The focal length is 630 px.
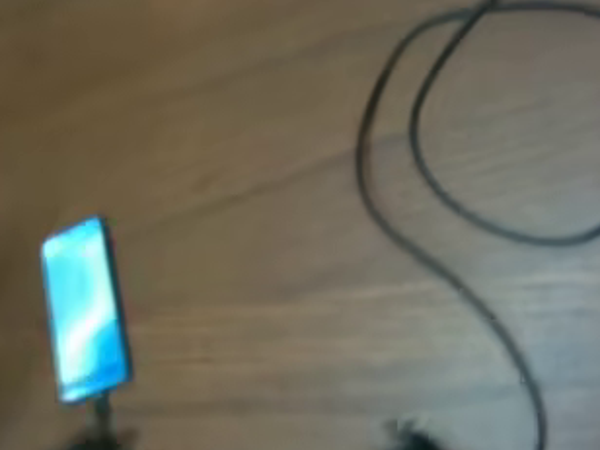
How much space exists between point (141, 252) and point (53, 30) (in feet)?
0.977

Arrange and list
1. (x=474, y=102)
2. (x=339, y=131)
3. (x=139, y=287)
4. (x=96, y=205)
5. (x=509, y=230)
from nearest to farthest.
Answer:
(x=509, y=230), (x=474, y=102), (x=339, y=131), (x=139, y=287), (x=96, y=205)

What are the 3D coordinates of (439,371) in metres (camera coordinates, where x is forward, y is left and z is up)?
(0.437, -0.094, -0.100)

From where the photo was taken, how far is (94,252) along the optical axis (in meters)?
0.573

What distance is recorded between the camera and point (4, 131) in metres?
0.674

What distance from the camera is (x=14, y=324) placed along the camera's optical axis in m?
0.599

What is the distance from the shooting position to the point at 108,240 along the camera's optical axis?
0.576 m

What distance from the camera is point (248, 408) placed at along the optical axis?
1.588 feet

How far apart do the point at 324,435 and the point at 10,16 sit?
1.943 feet

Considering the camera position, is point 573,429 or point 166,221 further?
point 166,221

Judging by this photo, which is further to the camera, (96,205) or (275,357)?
(96,205)

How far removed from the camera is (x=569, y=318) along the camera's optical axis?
414 mm

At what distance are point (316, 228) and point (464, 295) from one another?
0.407ft

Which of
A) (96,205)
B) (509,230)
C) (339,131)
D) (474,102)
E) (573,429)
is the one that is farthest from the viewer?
(96,205)

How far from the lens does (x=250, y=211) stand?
0.527 meters

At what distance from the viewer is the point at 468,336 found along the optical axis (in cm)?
43.6

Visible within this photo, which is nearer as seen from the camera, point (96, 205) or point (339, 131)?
point (339, 131)

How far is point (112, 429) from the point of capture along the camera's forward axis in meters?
0.527

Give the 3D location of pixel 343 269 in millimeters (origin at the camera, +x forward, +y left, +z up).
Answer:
(482, -32, -34)

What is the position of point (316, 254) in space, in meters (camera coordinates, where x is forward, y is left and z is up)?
(0.494, -0.012, -0.023)

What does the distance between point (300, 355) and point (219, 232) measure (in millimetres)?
128

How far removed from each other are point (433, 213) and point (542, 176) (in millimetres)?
77

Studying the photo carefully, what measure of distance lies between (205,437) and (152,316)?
0.369 feet
